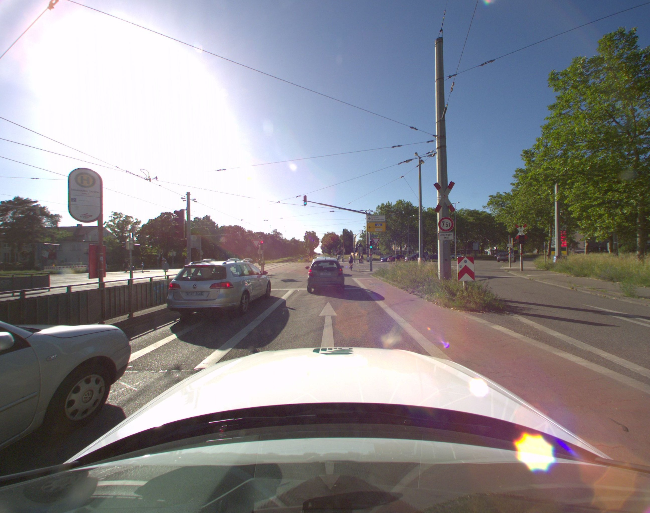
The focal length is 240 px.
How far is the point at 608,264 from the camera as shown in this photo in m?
14.0

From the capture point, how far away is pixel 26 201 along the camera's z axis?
201 feet

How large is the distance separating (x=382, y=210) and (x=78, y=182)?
6995 cm

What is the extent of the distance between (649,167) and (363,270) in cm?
2166

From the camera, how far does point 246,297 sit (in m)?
6.95

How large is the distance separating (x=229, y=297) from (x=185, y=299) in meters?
1.01

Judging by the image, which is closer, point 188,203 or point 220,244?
point 188,203

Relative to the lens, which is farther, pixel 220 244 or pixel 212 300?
pixel 220 244

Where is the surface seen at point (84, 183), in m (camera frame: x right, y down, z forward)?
(-5.46, -1.57, 5.43)

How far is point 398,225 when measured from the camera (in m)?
70.8

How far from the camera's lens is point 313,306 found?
788 cm

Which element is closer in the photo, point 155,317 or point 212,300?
point 212,300

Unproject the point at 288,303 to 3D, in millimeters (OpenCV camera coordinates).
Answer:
(-1367, 1611, 8102)

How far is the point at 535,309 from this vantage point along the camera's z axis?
6.98 meters

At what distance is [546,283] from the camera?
12.9m

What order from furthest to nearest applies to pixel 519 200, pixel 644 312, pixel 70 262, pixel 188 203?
pixel 70 262 → pixel 519 200 → pixel 188 203 → pixel 644 312

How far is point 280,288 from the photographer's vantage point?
1234cm

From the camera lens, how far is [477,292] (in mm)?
7632

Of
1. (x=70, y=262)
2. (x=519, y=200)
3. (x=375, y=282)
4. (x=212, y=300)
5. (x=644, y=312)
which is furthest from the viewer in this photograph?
(x=70, y=262)

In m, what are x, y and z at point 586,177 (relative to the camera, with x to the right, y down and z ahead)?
(15.00, -4.49, 14.18)

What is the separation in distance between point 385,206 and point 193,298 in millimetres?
69567

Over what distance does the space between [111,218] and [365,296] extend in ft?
232

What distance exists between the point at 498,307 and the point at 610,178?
17.2 m
